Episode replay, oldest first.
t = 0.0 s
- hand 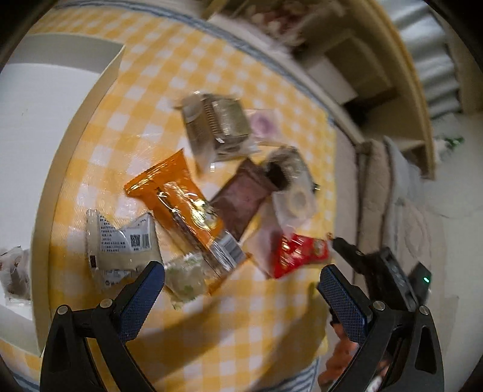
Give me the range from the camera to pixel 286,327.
Around 240 mm.
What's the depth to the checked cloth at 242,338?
Around 200 mm.
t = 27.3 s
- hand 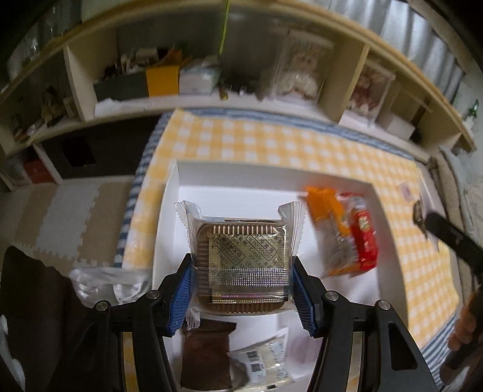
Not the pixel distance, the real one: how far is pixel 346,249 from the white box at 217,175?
Around 195 mm.
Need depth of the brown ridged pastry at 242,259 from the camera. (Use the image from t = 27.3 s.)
Around 102 mm.
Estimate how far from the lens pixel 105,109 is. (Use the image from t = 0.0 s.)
Around 146 mm.
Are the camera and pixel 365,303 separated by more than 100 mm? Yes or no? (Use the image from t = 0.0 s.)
No.
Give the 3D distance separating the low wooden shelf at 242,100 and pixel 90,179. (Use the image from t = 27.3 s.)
Around 612 mm.
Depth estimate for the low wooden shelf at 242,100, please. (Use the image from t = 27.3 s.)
Around 408 mm.
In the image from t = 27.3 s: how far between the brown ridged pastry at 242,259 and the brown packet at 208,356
Around 130 mm.
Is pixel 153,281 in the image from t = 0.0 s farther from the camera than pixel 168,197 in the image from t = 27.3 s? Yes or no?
No.
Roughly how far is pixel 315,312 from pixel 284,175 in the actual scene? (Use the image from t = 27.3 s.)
Around 210 mm.
